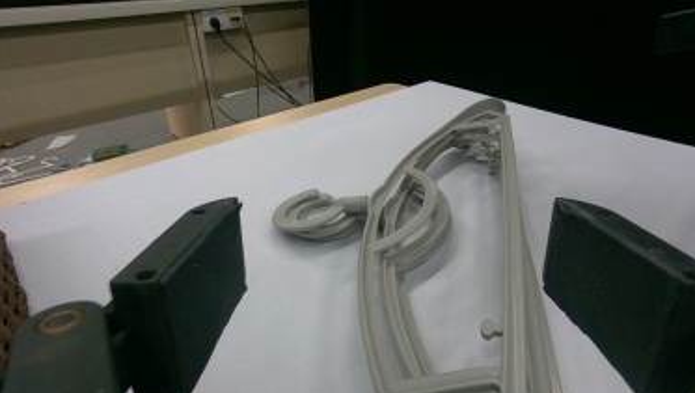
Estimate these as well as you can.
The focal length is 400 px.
Q1. The point at <343, 297> closer than the point at <286, 136>?
A1. yes

Q2. Can you tell me which is farther away, the point at <304, 135> or the point at <448, 213>?
A2. Probably the point at <304, 135>.

Q3. Of the point at <21, 47> and the point at <252, 196>, which sits deeper in the scene?
A3. The point at <21, 47> lies farther out.

Q4. Estimate depth: the point at <51, 161>. (Unit: inches)
A4. Around 77.8 inches.

